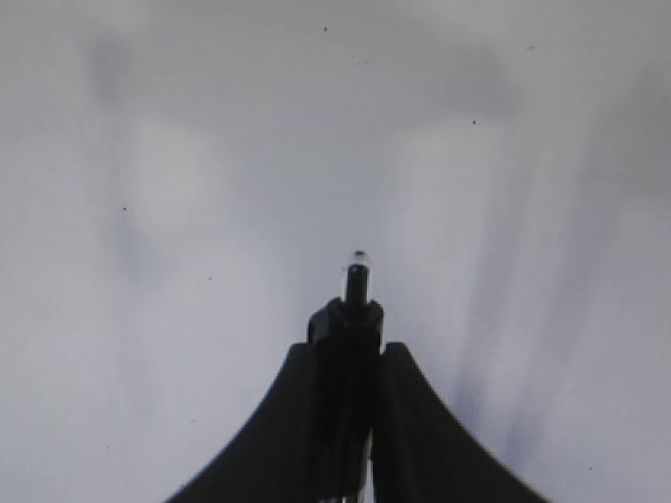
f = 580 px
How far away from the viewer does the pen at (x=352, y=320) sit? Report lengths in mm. 115 mm
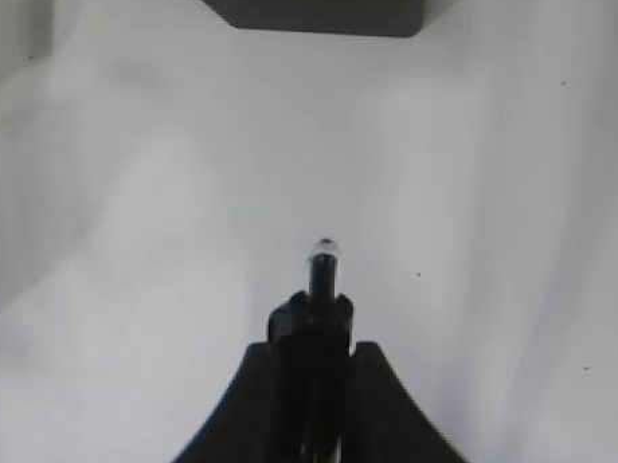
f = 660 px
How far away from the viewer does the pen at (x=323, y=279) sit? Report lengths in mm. 115 mm
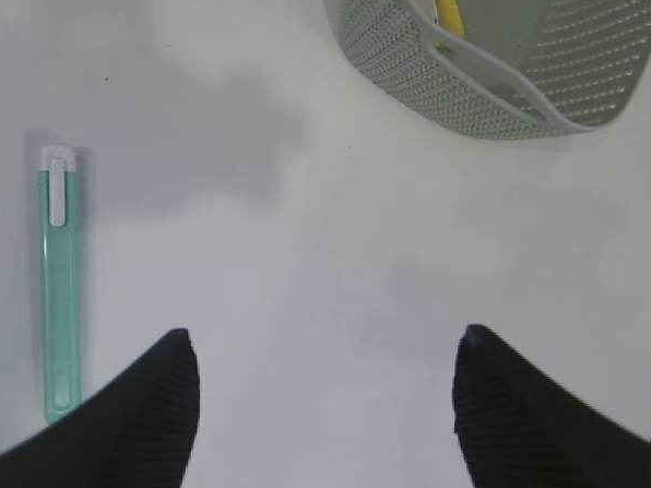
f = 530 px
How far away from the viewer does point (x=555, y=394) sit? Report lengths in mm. 88 mm
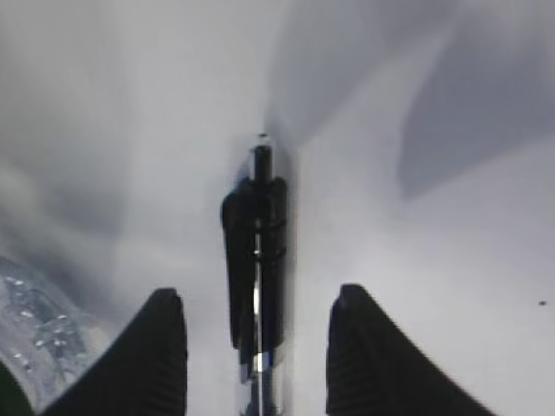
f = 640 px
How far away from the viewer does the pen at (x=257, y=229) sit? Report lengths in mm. 148 mm
